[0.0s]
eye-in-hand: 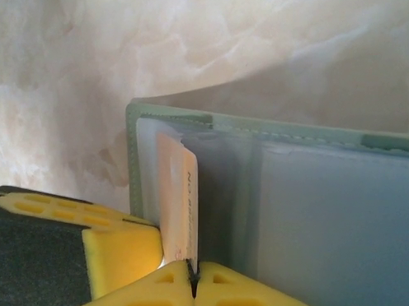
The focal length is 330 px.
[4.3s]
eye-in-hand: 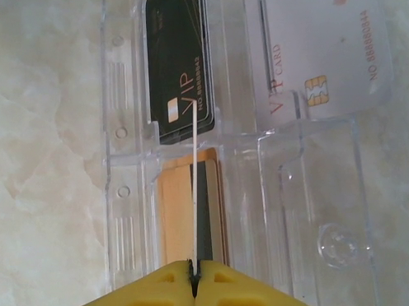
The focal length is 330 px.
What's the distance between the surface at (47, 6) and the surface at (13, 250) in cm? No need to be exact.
15
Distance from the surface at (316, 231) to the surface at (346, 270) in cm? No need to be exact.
3
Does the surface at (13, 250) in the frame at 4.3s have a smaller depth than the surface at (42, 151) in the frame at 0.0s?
Yes
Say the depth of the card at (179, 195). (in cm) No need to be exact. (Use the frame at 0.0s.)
11
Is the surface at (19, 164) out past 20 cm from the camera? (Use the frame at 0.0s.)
Yes
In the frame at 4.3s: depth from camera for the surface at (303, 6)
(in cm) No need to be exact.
13
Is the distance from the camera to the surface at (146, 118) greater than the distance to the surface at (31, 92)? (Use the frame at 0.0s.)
No
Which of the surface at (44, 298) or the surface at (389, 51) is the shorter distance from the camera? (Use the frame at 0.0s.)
surface at (389, 51)
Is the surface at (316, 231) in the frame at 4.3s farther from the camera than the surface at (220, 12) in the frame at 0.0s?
Yes
